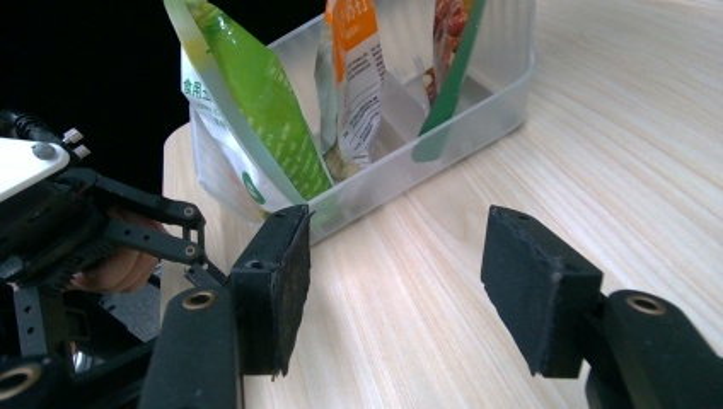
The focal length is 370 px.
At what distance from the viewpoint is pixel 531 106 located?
291mm

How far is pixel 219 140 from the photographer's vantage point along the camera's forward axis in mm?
269

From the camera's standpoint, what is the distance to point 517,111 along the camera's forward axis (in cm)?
26.3

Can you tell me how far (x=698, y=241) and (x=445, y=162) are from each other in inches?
5.86

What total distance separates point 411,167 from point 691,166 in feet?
0.545

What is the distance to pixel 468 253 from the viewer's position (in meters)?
0.238

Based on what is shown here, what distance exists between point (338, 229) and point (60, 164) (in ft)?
0.568

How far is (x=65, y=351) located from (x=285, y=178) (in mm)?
139

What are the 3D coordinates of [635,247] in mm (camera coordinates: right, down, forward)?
(152, 23, 203)

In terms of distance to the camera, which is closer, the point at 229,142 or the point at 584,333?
the point at 584,333

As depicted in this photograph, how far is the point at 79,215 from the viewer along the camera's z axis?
187mm

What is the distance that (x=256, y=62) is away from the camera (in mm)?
249

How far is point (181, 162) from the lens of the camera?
1.402 feet

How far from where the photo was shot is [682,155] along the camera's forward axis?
0.224 meters

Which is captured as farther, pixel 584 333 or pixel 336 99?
pixel 336 99

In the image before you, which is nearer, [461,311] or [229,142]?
[461,311]

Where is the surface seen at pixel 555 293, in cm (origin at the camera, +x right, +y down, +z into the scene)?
(3.7, 1.7, 7.0)

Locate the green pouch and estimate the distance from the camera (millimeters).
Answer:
(256,103), 238 millimeters
